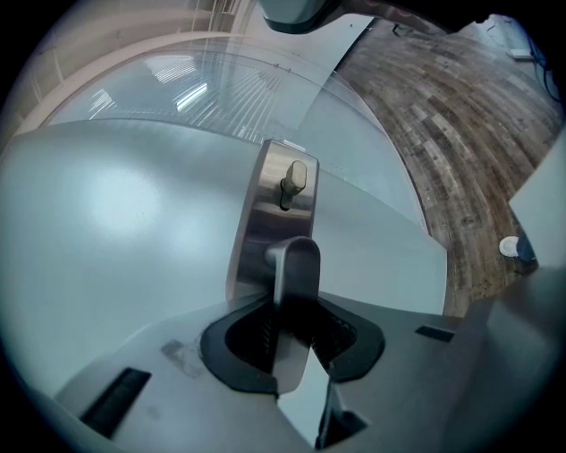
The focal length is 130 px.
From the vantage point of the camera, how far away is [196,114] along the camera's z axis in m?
0.25

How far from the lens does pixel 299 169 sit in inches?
4.58

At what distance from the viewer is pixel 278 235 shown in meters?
0.12

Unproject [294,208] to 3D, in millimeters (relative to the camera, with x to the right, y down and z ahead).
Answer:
(11, -18, 129)

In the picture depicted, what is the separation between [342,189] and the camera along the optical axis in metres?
0.36

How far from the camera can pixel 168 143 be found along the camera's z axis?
0.20 m

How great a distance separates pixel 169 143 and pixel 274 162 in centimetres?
25.6

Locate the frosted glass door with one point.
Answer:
(131, 221)

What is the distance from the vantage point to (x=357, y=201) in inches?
14.67

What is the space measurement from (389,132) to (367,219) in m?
1.03

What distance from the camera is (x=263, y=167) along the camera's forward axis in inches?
5.02

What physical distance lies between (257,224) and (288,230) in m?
0.03

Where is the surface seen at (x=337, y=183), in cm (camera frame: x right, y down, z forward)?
(15.8, -12.3, 36.4)

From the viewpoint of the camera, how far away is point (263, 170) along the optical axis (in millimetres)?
127

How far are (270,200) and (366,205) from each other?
1.256ft

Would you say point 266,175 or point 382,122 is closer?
point 266,175
